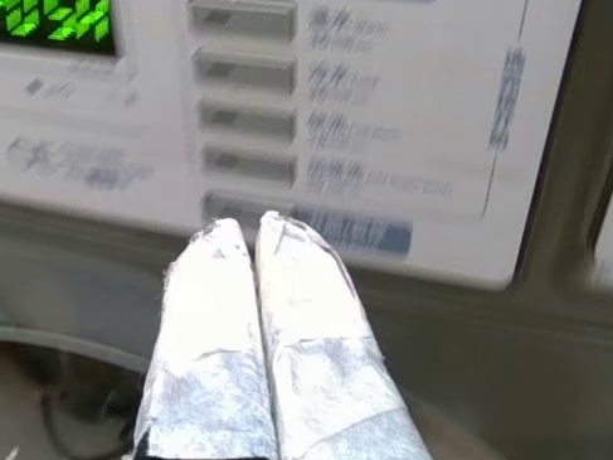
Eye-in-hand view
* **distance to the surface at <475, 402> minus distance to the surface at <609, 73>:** 8.3 centimetres
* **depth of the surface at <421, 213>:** 22.6 centimetres
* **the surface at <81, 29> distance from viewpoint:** 21.3 centimetres
